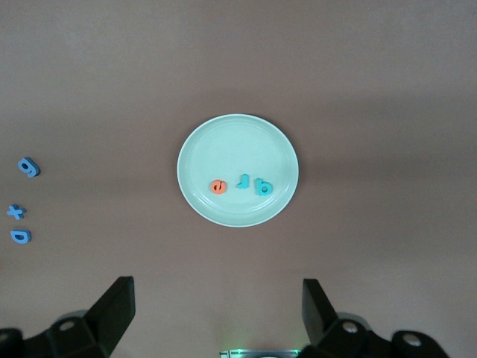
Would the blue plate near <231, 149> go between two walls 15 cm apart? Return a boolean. false
